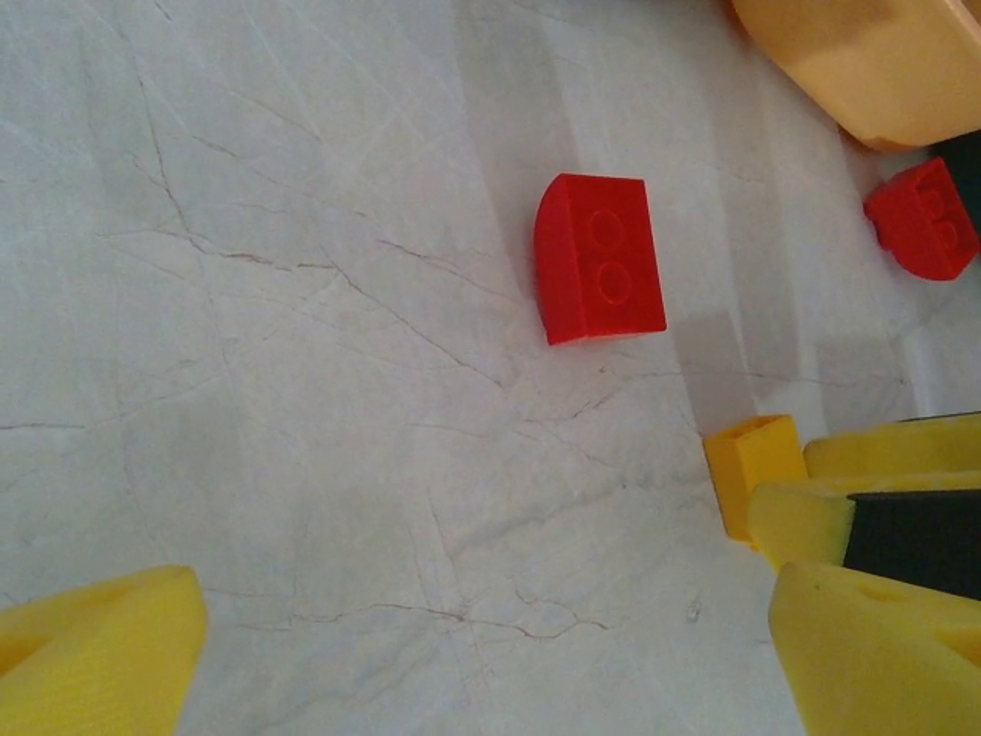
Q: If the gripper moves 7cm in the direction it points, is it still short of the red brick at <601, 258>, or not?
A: yes
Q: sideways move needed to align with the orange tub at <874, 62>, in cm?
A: right by 15.0cm
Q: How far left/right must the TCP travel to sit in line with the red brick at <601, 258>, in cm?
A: right by 3.5cm
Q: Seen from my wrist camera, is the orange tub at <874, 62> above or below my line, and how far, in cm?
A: up by 7.8cm
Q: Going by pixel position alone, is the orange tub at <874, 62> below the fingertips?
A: no
